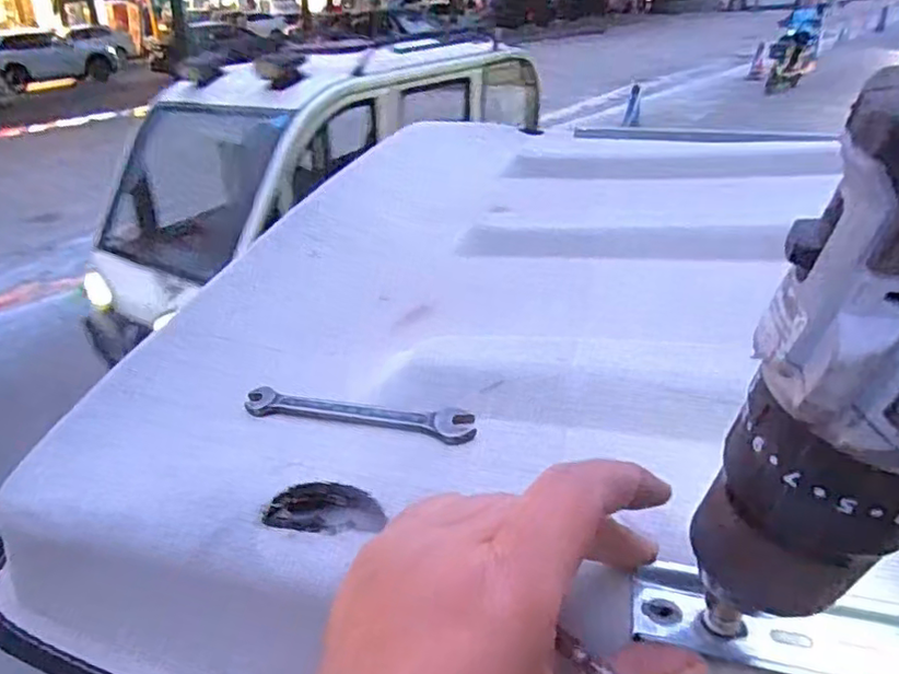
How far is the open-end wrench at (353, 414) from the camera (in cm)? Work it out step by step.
Edges: (244, 402), (477, 430)
True span parallel to the image plane: about 11.7 cm
Span in the image = sqrt((477 - 244)^2 + (430 - 402)^2) = 235 px
Focal length: about 650 px
Distance from the camera = focal length * true span / span in the image = 650 * 11.7 / 235 = 32.4 cm
